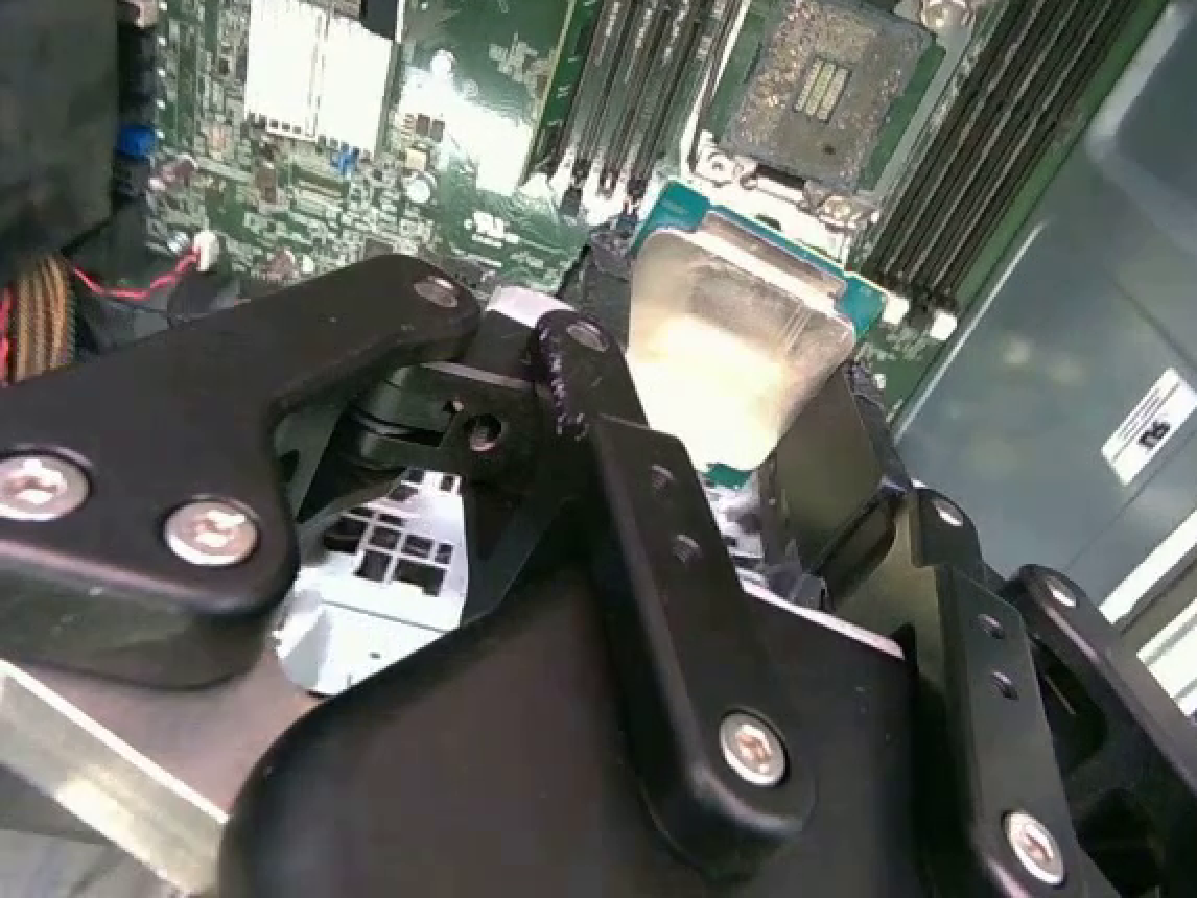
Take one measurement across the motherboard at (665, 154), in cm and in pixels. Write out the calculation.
Physical span ≈ 32.6 cm
Endpoints: (128, 154), (1060, 154)
Apparent span = 1060 − 128 = 932 px
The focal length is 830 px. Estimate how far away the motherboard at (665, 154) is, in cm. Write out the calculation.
Distance = focal length × physical span ÷ apparent span = 830 × 32.6 ÷ 932 = 29.0 cm
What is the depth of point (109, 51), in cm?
24.4
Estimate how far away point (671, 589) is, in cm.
7.2
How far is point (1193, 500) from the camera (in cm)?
19.0
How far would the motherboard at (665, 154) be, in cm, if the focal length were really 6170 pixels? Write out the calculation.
Distance = focal length × physical span ÷ apparent span = 6170 × 32.6 ÷ 932 = 215.8 cm
